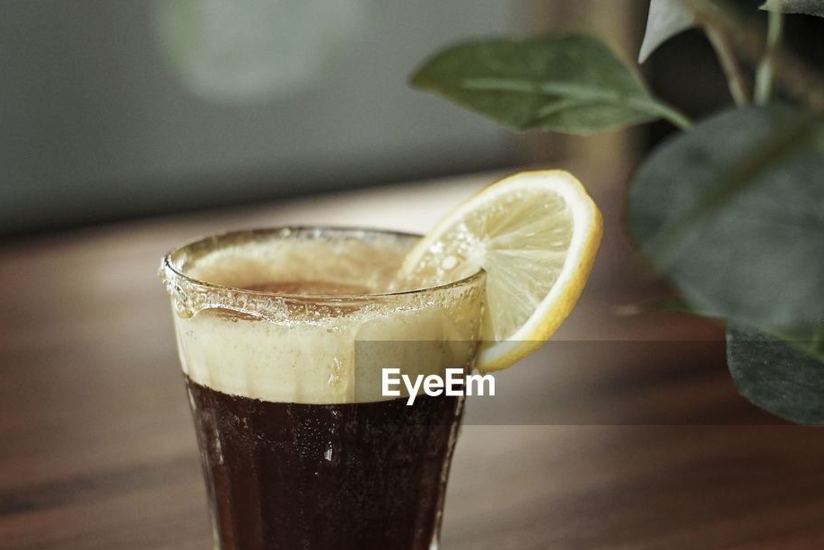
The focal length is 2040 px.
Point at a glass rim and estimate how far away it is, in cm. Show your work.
Pixel: (298, 230)
Endpoints: (165, 255), (485, 271)
Span in pixels = √((485 - 165)² + (271 - 255)²) = 320 px
Physical span ≈ 8.5 cm
Distance from the camera = focal length × physical span / span in pixels = 2040 × 8.5 / 320 = 54.2 cm
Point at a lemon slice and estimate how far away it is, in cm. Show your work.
Pixel: (517, 258)
Endpoints: (477, 366), (570, 175)
Span in pixels = √((570 - 477)² + (366 - 175)²) = 212 px
Physical span ≈ 5.4 cm
Distance from the camera = focal length × physical span / span in pixels = 2040 × 5.4 / 212 = 52.0 cm
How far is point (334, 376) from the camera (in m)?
0.49
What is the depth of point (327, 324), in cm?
48.1
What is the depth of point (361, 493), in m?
0.50
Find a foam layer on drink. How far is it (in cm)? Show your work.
Pixel: (309, 320)
Endpoints: (173, 313), (478, 322)
Span in pixels = √((478 - 173)² + (322 - 313)²) = 305 px
Physical span ≈ 7.4 cm
Distance from the camera = focal length × physical span / span in pixels = 2040 × 7.4 / 305 = 49.5 cm
